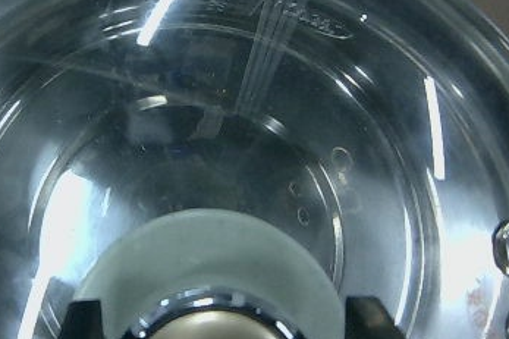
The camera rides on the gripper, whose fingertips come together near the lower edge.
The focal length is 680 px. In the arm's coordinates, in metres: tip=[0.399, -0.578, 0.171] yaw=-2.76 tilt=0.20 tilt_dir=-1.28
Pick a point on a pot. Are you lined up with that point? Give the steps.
Pot: at (157, 103)
Spot straight below the gripper: (221, 333)
Gap right in the picture ≈ -0.015 m
Gap up in the picture ≈ 0.062 m
Picture right, in the arm's axes = (cos(yaw), sin(yaw)) = (cos(-2.76), sin(-2.76)) = (-0.928, -0.372)
Picture up, in the arm's axes = (-sin(yaw), cos(yaw)) = (0.372, -0.928)
Move = gap right · picture right + gap up · picture up = -0.015 · (-0.928, -0.372) + 0.062 · (0.372, -0.928) = (0.037, -0.052) m
Target = tip + move = (0.399, -0.578) + (0.037, -0.052) = (0.436, -0.630) m
Distance to move = √(0.037² + (-0.052)²) = 0.064 m
Lined up (within 0.02 m)? 0.064 ≥ 0.02, so no
